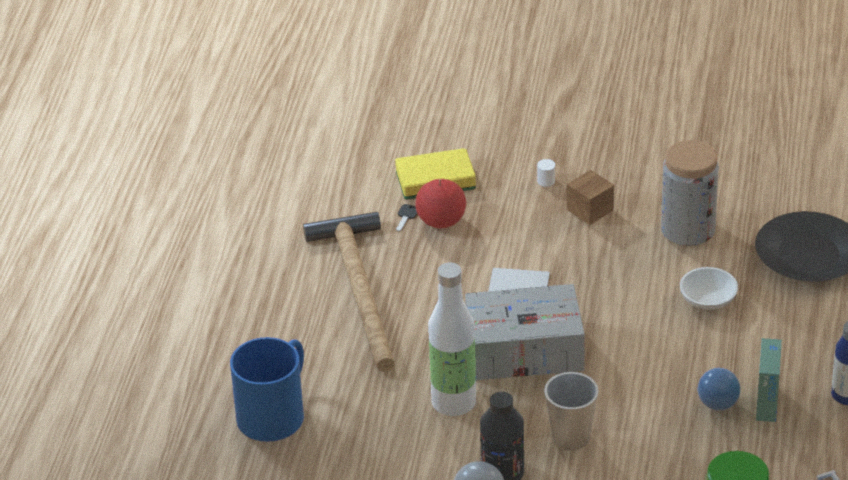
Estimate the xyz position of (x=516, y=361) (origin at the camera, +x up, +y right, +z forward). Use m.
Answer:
(-0.164, 0.125, 3.481)

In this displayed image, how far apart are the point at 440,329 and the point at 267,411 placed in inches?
9.94

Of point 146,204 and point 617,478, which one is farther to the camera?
point 146,204

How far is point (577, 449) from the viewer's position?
3390 millimetres

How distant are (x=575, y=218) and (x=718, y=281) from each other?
249 millimetres

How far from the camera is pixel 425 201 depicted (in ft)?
12.16

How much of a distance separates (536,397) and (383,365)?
214mm

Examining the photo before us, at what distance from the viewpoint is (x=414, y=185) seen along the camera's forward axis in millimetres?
3783

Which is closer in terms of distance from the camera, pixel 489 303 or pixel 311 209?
pixel 489 303

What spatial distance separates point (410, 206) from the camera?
3781 mm

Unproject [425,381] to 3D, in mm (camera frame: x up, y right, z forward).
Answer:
(-192, 2, 3499)

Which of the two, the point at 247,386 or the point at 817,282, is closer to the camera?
the point at 247,386

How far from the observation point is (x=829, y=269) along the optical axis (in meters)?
3.64

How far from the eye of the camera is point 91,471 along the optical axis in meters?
3.39

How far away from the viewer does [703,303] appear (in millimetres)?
3568

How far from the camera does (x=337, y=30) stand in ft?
13.55

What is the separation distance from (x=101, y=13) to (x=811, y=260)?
1258 millimetres
